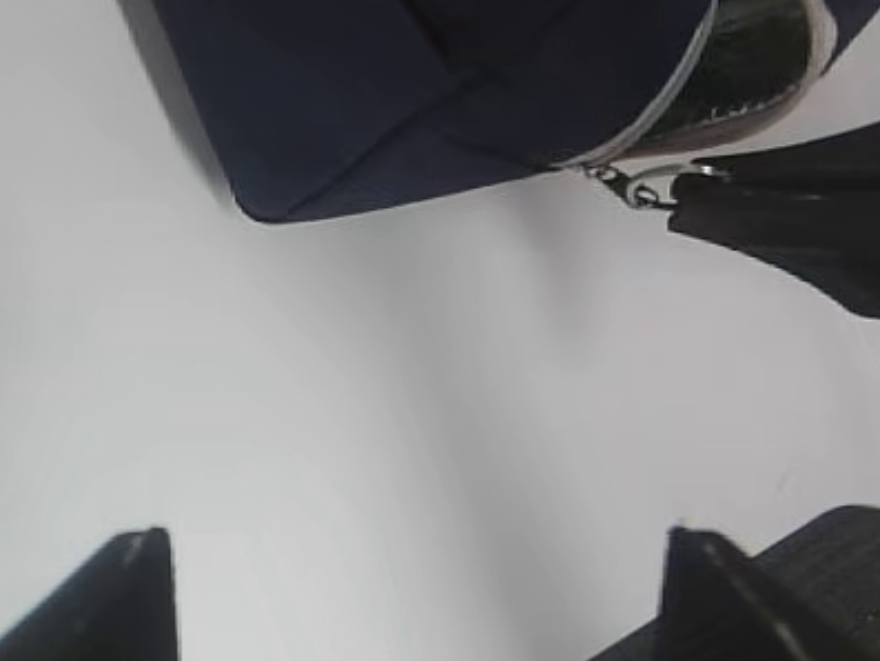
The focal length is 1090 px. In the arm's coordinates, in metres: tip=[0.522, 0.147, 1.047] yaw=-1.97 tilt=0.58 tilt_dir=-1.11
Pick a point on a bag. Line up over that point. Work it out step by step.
Bag: at (446, 5)
Going straight down, the gripper lands at: (71, 457)
Offset right in the image ≈ 0.074 m
Offset up in the image ≈ 0.125 m
Image right, in the arm's axes = (cos(yaw), sin(yaw)) = (cos(-1.97), sin(-1.97)) = (-0.389, -0.921)
Image up, in the arm's axes = (-sin(yaw), cos(yaw)) = (0.921, -0.389)
Move = offset right · image right + offset up · image up = 0.074 · (-0.389, -0.921) + 0.125 · (0.921, -0.389) = (0.086, -0.117) m
Goal = tip + move = (0.522, 0.147) + (0.086, -0.117) = (0.608, 0.030) m
Distance to move = √(0.086² + (-0.117)²) = 0.145 m
Lined up before the move (within 0.02 m)? 0.145 ≥ 0.02, so no
